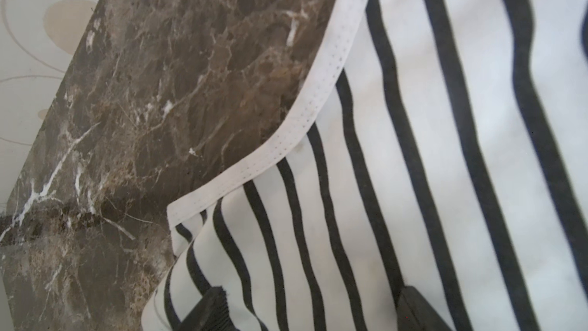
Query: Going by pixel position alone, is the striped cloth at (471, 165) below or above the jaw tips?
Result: above
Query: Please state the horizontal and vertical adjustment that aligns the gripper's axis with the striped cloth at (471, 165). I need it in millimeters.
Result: right: 50 / up: 48
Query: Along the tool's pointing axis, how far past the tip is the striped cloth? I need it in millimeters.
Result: 9
